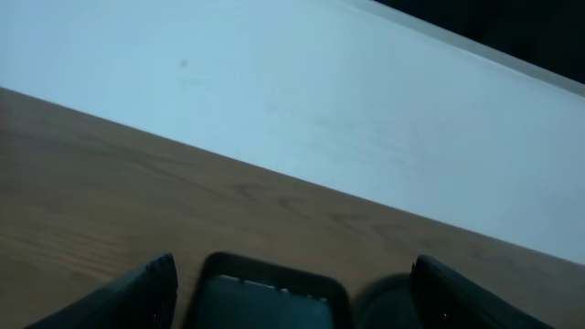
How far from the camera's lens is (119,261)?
0.36 meters

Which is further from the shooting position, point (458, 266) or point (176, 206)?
point (458, 266)

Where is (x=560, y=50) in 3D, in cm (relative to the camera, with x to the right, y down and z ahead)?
(50.4, -21.7, 55.8)

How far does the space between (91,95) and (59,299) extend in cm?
43.3

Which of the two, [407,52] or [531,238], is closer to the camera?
[407,52]

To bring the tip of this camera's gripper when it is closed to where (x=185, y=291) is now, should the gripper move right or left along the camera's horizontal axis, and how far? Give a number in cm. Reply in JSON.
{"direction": "left", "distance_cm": 13.2}

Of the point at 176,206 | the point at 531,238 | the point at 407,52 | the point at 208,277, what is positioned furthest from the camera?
the point at 531,238

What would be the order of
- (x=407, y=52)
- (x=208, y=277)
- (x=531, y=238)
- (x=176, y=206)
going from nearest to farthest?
(x=208, y=277) < (x=176, y=206) < (x=407, y=52) < (x=531, y=238)

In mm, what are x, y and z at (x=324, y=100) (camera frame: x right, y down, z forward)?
(59, -127, 582)

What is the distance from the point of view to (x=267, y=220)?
51.3 centimetres

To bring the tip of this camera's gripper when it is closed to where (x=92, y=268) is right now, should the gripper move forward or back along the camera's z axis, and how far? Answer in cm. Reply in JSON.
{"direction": "forward", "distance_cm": 24.6}

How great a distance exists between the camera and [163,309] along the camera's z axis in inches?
3.42

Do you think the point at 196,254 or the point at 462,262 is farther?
the point at 462,262

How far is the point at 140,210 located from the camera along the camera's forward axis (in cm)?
43.8

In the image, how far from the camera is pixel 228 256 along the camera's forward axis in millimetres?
370

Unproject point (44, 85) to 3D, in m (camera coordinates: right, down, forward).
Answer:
(-0.500, -0.158, 0.585)

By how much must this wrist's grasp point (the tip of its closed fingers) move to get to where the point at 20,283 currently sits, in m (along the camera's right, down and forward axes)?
(-0.282, 0.089, 0.208)

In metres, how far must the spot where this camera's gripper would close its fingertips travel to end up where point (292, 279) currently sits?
0.31

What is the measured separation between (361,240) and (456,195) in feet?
0.93

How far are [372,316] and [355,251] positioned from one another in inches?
5.01

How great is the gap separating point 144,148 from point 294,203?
31.0 cm

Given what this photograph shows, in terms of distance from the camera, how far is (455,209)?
27.25 inches

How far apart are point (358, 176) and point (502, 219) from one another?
371 mm

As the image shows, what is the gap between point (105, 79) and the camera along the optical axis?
0.58 meters

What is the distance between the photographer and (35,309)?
28.9 centimetres

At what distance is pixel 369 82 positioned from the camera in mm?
566

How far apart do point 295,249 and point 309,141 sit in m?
0.24
